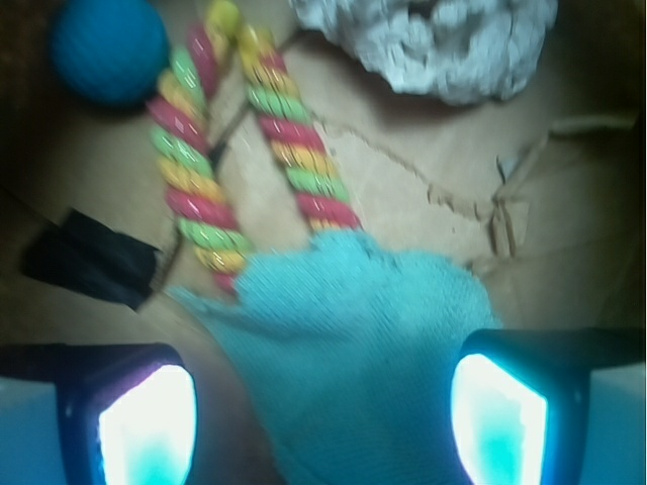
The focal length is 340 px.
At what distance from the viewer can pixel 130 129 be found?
131 millimetres

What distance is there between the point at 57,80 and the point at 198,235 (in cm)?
10.0

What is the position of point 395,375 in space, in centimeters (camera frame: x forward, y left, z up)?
(11.4, -3.1, -4.4)

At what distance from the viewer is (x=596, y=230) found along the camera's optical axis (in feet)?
0.393

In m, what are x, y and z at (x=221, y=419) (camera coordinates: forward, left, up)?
(0.126, 0.033, -0.067)

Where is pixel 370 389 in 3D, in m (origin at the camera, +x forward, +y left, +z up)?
(0.117, -0.022, -0.050)

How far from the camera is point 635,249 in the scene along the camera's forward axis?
0.382ft

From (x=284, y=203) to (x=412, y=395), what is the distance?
0.271ft

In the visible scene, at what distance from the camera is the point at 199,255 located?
0.118m

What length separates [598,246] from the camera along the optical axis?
4.70 inches

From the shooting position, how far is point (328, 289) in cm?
11.5

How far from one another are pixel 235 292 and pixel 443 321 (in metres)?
0.073

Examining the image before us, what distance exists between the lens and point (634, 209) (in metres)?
0.117

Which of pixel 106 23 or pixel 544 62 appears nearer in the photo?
pixel 106 23

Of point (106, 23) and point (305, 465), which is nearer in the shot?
point (106, 23)

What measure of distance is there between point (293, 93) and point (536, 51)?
0.291ft

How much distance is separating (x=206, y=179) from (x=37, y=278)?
87mm

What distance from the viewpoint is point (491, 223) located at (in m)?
0.125

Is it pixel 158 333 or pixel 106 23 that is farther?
pixel 158 333

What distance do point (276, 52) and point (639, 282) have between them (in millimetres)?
163

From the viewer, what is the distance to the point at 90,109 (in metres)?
0.132
